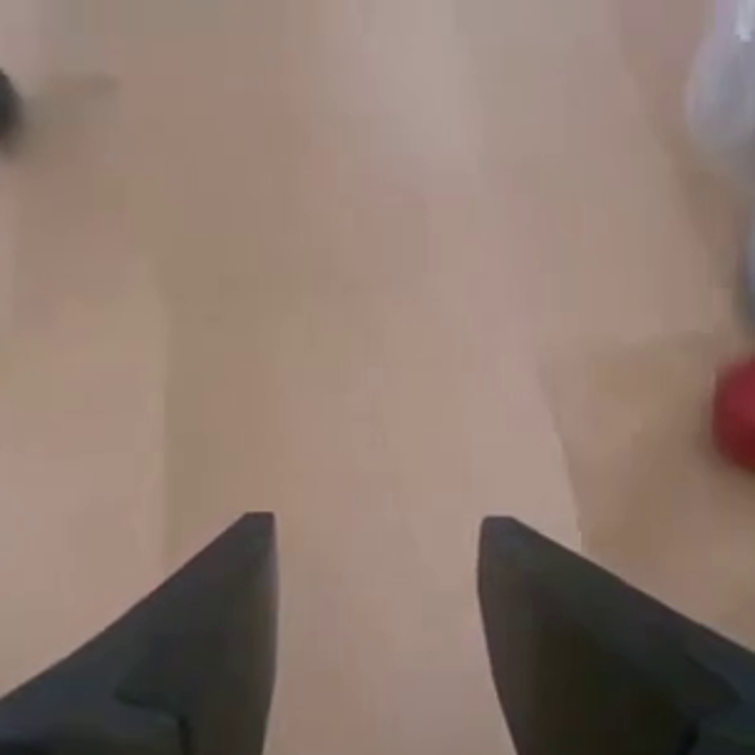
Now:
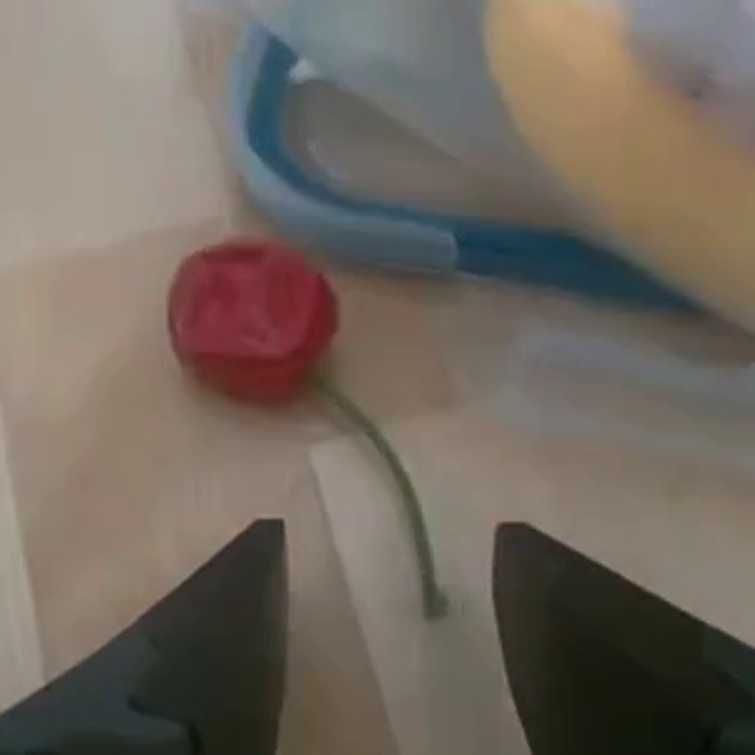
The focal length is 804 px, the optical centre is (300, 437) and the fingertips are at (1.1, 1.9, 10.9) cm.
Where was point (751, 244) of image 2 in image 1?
out of view
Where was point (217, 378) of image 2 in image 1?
[753, 456]
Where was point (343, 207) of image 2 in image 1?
out of view
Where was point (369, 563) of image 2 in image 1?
out of view
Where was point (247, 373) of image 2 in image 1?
out of view
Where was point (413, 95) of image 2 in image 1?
out of view
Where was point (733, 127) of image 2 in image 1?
out of view
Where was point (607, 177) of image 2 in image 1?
out of view
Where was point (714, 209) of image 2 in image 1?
out of view
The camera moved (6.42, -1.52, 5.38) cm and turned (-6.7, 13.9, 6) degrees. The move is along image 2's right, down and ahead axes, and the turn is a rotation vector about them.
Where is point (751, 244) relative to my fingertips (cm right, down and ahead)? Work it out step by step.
Same point in image 1: out of view, so can't triangulate
Estimated depth: about 10.7 cm
Right of the camera = (x - centre x) * depth / focal length = (751 - 300) * 10.7 / 804 = 6.0 cm
Down from the camera = (y - centre y) * depth / focal length = (244 - 437) * 10.7 / 804 = -2.6 cm
From the fingertips = (right, down, depth) - fingertips = (6.0, -2.6, 10.7) - (1.1, 1.9, 10.9) = (4.9, -4.5, -0.2) cm
Between the fingers? no
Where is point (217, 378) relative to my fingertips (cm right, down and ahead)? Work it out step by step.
Same point in image 1: (753, 456)
Lens distortion: small
Without the rotation = (753, 456) rotated by (6.7, -13.9, -6) degrees = (520, 331)
Disparity in x = 520 - 217 = 303 px
Pixels from centre = 520 - 300 = 220 px
Depth = (focal length * move right - pixels from centre * move ahead) / disparity = (804 * 6.42 - 220 * 5.38) / 303 = (5161.68 - 1183.6) / 303 = 3978.08 / 303 = 13.1 cm
Right of the camera = (x - centre x) * depth / focal length = (217 - 300) * 13.1 / 804 = -1.4 cm
Down from the camera = (y - centre y) * depth / focal length = (378 - 437) * 13.1 / 804 = -1.0 cm
From the fingertips = (right, down, depth) - fingertips = (-1.4, -1.0, 13.1) - (1.1, 1.9, 10.9) = (-2.5, -2.9, 2.2) cm
Between the fingers? no
